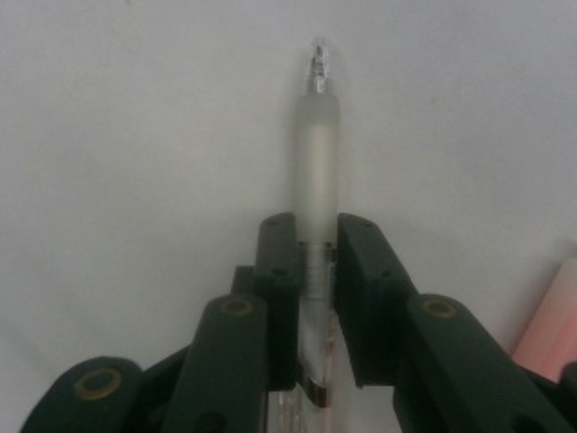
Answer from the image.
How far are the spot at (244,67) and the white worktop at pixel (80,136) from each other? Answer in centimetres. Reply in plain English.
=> The segment joining the spot at (244,67) and the white worktop at pixel (80,136) has a length of 5.2 cm.
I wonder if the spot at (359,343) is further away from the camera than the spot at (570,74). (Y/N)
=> N
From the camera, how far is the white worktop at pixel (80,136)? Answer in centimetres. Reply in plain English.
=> The photo places the white worktop at pixel (80,136) at a depth of 11.2 cm.
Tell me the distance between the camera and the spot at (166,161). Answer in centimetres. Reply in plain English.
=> The z-distance from the camera to the spot at (166,161) is 11.3 cm.
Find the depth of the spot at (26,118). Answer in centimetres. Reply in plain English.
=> The spot at (26,118) appears at a camera distance of 11.2 cm.
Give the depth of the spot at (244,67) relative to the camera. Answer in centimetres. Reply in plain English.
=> In this image, the depth of the spot at (244,67) is roughly 11.3 cm.
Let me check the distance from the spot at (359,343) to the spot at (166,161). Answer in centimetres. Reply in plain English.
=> The actual distance between the spot at (359,343) and the spot at (166,161) is close to 7.5 cm.
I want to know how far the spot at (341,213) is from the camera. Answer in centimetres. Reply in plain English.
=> The z-distance from the camera to the spot at (341,213) is 10.2 cm.
